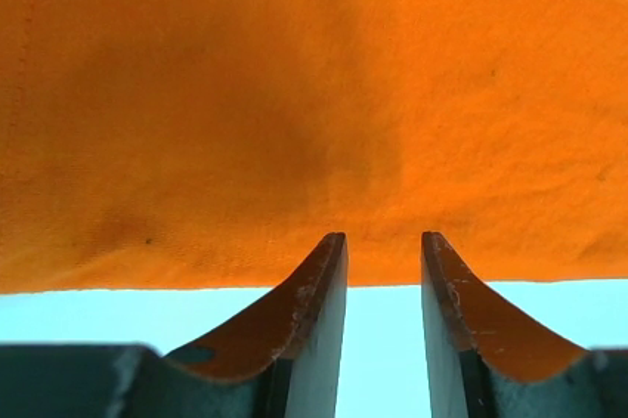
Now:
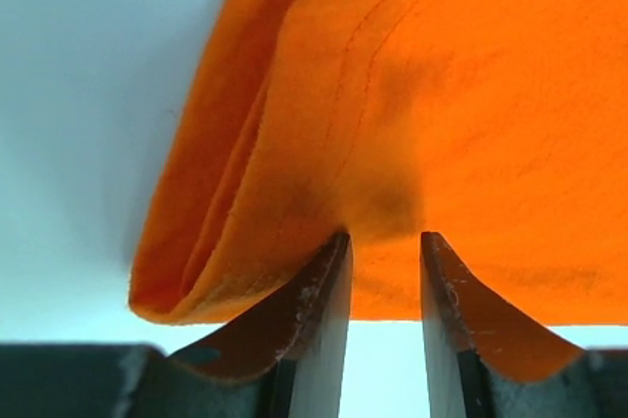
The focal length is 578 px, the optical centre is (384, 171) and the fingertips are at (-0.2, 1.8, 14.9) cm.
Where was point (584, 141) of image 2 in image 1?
[387, 70]
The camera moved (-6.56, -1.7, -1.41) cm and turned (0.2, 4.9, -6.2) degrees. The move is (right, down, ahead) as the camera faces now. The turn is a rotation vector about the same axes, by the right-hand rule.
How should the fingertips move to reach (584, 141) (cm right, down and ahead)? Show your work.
Same point in image 1: (387, 70)
Lens distortion: small
Without the rotation = (387, 70) rotated by (-0.2, -4.9, 6.2) degrees = (348, 70)
Shift in x = 348 - 584 = -236 px
Pixels from centre = 348 - 384 = -36 px
Depth = (focal length · move right - pixels from centre · move ahead) / shift = (578 · (-6.56) - (-36) · (-1.41)) / (-236) = (-3791.68 - 50.76) / (-236) = -3842.44 / (-236) = 16.3 cm
Right of the camera = (x - centre x) · depth / focal length = (584 - 384) · 16.3 / 578 = 5.6 cm
Down from the camera = (y - centre y) · depth / focal length = (141 - 171) · 16.3 / 578 = -0.8 cm
From the fingertips = (right, down, depth) - fingertips = (5.6, -0.8, 16.3) - (-0.2, 1.8, 14.9) = (5.8, -2.6, 1.4) cm
Is that point where the fingertips would close? no
